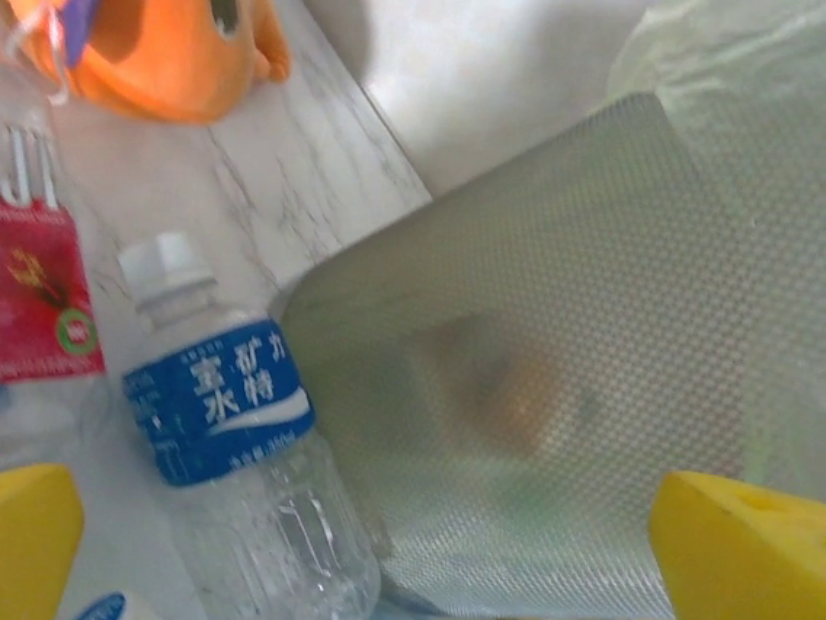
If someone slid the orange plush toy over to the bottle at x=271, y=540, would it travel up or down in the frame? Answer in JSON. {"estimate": "down"}
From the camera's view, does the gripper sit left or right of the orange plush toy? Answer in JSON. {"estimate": "right"}
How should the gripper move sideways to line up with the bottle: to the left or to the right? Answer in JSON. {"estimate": "left"}
